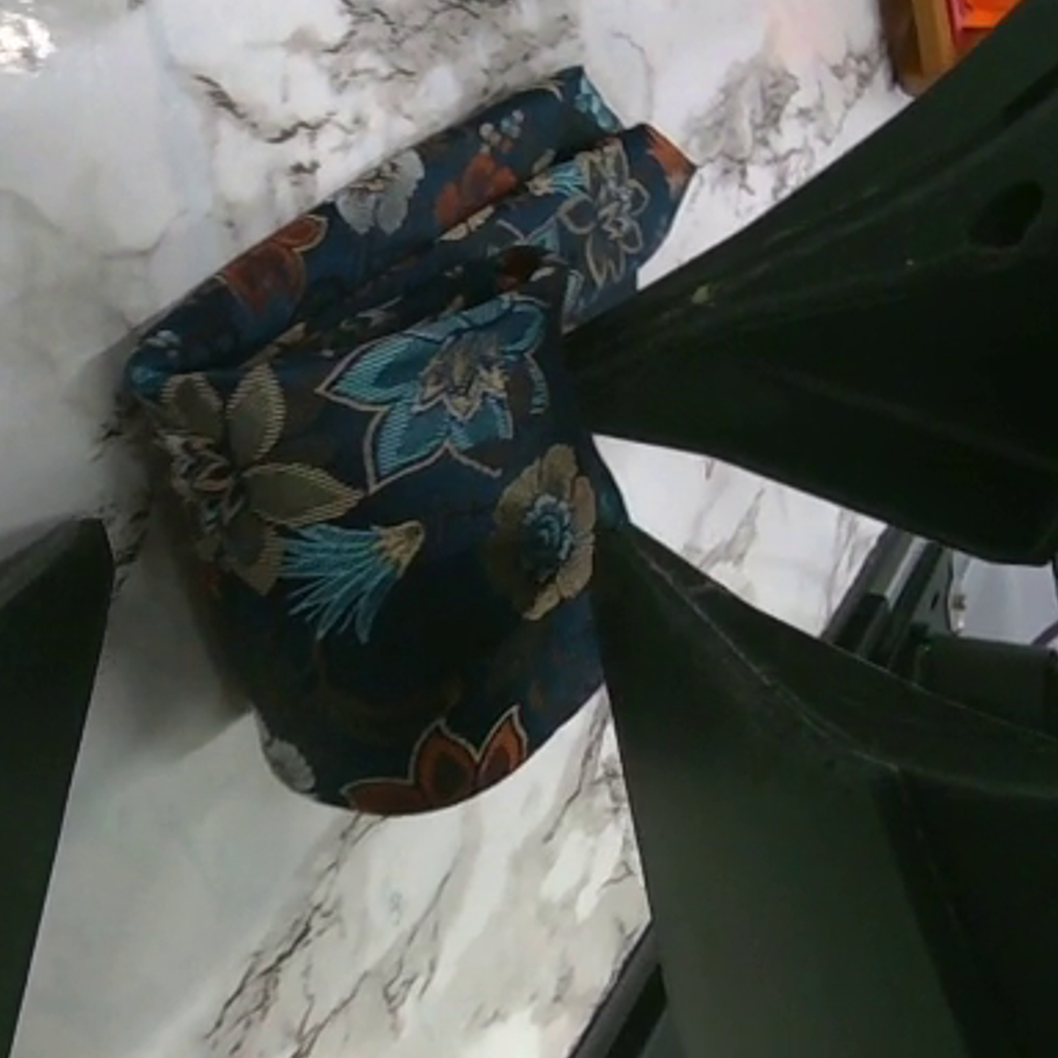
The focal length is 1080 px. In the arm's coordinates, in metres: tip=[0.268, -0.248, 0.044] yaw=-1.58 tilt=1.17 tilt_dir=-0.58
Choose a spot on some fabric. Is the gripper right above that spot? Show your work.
Fabric: at (395, 489)
Spot straight below the gripper: (341, 548)
Error right in the image ~ -0.006 m (measured in the arm's xy plane; from this camera angle, the point appears right of the landing spot)
Error up in the image ~ 0.009 m
Image right, in the arm's axes = (cos(yaw), sin(yaw)) = (cos(-1.58), sin(-1.58)) = (-0.009, -1.000)
Image up, in the arm's axes = (-sin(yaw), cos(yaw)) = (1.000, -0.009)
Move = error right * image right + error up * image up = -0.006 * (-0.009, -1.000) + 0.009 * (1.000, -0.009) = (0.009, 0.006) m
Goal = tip + move = (0.268, -0.248) + (0.009, 0.006) = (0.277, -0.242) m
Distance to move = sqrt(0.009**2 + 0.006**2) = 0.011 m
Lined up (within 0.02 m)? 0.011 < 0.02, so yes
